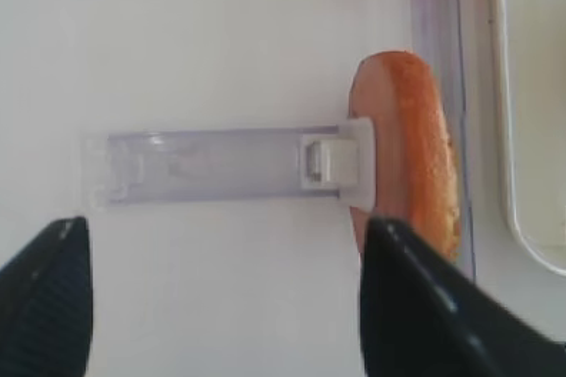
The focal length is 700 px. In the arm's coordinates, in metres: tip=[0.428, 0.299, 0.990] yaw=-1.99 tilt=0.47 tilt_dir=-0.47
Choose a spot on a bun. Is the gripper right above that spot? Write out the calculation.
Bun: at (395, 87)
Going straight down, the gripper lands at: (210, 186)
Offset right in the image ≈ 0.068 m
Offset up in the image ≈ 0.040 m
Image right, in the arm's axes = (cos(yaw), sin(yaw)) = (cos(-1.99), sin(-1.99)) = (-0.407, -0.913)
Image up, in the arm's axes = (-sin(yaw), cos(yaw)) = (0.913, -0.407)
Move = offset right × image right + offset up × image up = 0.068 × (-0.407, -0.913) + 0.040 × (0.913, -0.407) = (0.009, -0.078) m
Goal = tip + move = (0.428, 0.299) + (0.009, -0.078) = (0.437, 0.221) m
Distance to move = √(0.009² + (-0.078)²) = 0.079 m
Lined up (within 0.02 m)? 0.079 ≥ 0.02, so no
